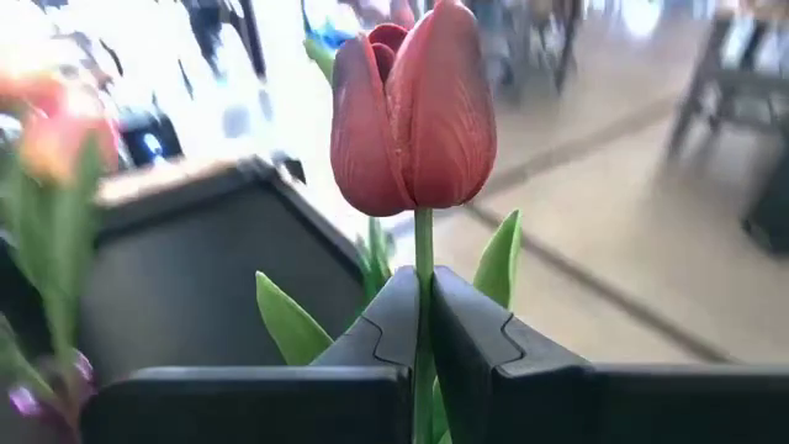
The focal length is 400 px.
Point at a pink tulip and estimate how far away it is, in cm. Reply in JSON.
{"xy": [412, 123], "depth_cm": 9.0}
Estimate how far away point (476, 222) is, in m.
1.936
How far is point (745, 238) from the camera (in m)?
1.755
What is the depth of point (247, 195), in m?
0.645
